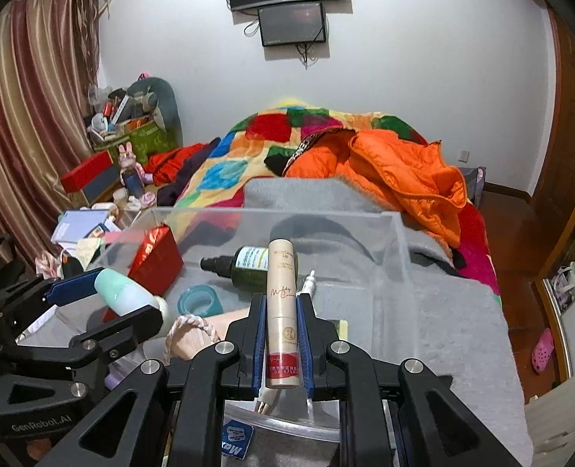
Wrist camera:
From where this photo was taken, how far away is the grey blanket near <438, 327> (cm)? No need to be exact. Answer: It's roughly 17 centimeters from the lens.
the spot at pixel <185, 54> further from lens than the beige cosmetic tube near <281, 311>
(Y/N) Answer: Y
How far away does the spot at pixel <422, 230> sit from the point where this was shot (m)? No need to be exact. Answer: Maybe 0.35 meters.
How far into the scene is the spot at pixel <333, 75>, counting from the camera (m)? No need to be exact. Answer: About 1.30 meters.
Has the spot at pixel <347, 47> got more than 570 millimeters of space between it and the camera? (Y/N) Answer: Y
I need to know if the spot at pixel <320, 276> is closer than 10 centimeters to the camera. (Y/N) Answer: N
